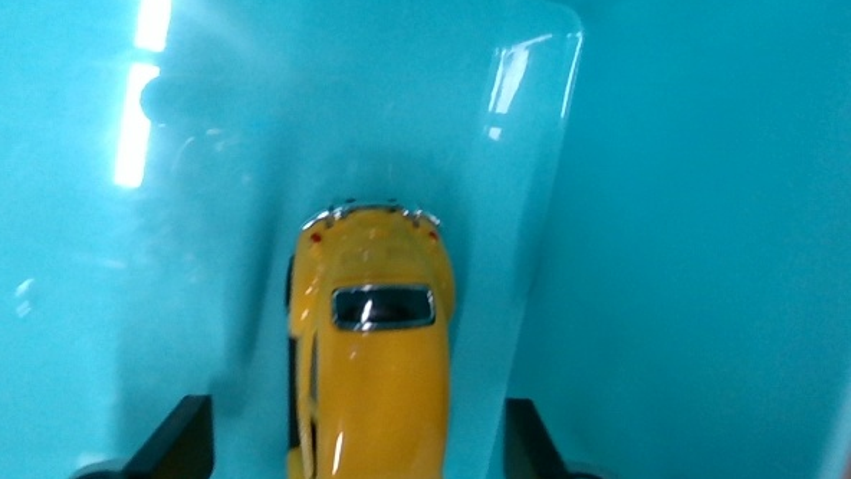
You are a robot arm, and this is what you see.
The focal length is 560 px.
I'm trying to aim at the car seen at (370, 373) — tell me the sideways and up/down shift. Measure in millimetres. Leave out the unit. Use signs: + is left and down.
[-5, -27]
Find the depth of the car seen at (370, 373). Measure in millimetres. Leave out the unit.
127
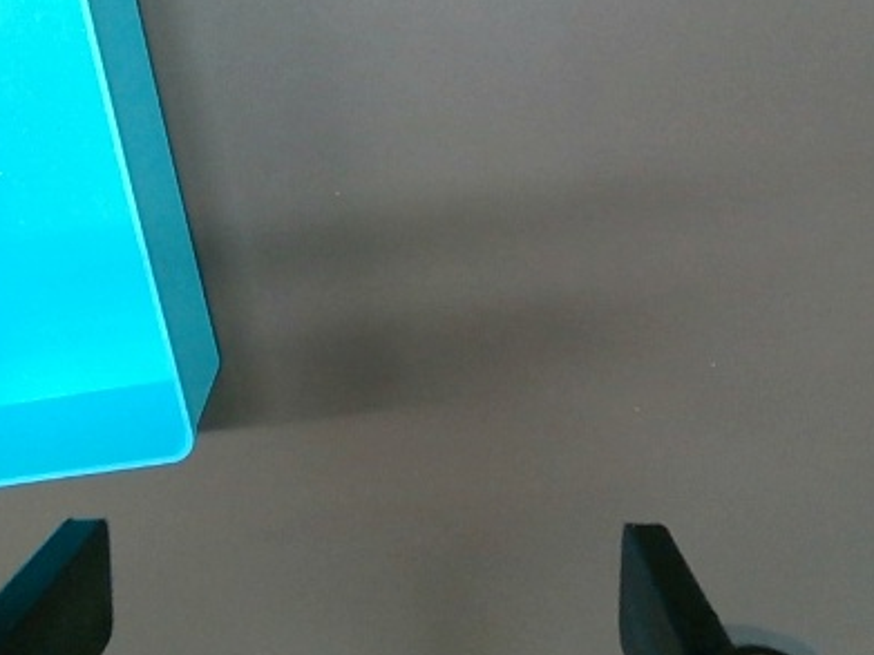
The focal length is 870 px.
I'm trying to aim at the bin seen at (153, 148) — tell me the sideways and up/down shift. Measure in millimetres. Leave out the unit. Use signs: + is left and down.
[144, -71]
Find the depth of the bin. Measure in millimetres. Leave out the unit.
491
